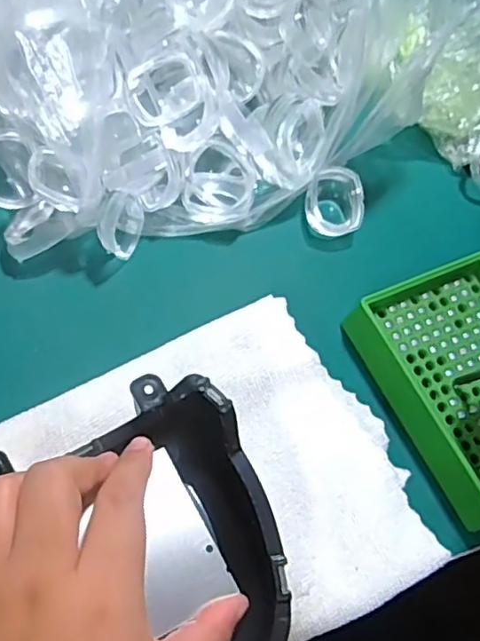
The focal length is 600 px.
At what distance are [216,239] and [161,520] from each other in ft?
0.65

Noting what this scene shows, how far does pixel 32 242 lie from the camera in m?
0.34

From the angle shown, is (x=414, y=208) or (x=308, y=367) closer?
(x=308, y=367)

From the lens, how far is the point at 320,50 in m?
0.39

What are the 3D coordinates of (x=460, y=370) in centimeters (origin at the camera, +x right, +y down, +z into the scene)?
(12.1, 3.1, 36.3)

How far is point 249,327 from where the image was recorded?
13.59 inches

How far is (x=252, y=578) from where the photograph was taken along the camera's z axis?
261 millimetres

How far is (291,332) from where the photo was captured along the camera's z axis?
13.85 inches

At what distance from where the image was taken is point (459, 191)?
0.45 metres

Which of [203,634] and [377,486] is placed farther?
[377,486]

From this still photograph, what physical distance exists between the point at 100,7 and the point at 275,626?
0.31m

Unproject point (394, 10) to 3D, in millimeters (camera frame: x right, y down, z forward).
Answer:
(82, -169, 376)

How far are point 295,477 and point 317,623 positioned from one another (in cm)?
7.2

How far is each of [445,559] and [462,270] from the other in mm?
174

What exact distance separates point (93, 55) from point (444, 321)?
0.818 ft

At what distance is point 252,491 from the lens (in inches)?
10.87

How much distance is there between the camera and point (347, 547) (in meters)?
0.30

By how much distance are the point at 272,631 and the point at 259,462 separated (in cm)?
9.1

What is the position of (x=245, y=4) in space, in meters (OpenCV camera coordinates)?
(-0.001, -0.187, 0.393)

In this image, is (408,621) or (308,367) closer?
(308,367)

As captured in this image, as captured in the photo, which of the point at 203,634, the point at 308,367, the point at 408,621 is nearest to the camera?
the point at 203,634

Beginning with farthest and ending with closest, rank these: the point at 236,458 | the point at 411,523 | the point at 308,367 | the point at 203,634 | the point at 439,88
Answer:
the point at 439,88 > the point at 308,367 > the point at 411,523 > the point at 236,458 > the point at 203,634

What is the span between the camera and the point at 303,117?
41.1cm
